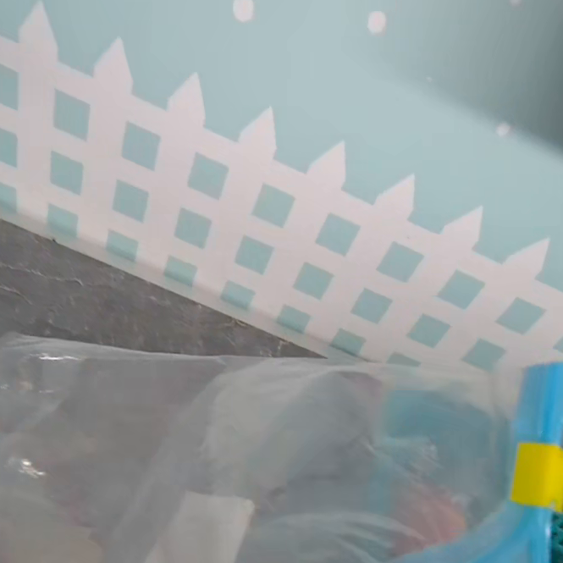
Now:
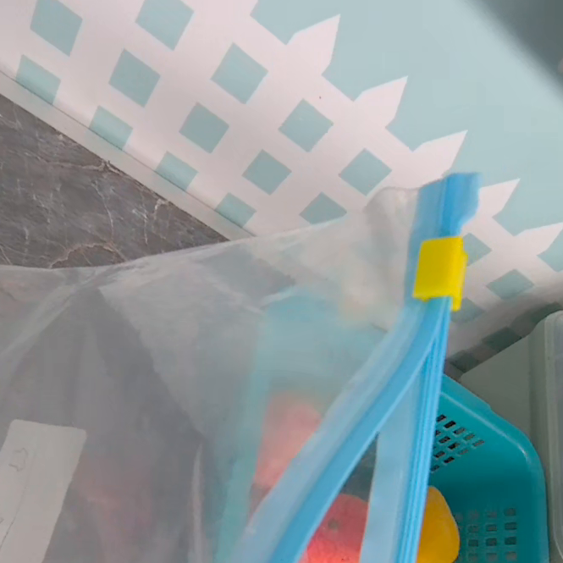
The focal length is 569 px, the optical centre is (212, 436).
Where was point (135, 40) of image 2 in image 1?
[252, 227]
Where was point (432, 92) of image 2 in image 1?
[509, 214]
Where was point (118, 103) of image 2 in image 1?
[242, 275]
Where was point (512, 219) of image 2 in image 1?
out of view
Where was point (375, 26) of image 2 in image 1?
[447, 175]
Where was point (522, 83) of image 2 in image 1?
out of view
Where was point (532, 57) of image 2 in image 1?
out of view
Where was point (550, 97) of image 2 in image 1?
out of view
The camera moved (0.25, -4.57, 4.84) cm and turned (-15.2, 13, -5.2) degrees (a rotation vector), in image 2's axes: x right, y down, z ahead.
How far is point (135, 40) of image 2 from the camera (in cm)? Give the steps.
Match in image 1: (252, 227)
Lens distortion: small, but non-square pixels can throw off triangulation
Depth ≈ 39.2 cm
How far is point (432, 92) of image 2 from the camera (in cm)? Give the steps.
Match in image 1: (509, 214)
Lens distortion: small, but non-square pixels can throw off triangulation
Depth ≈ 39.0 cm
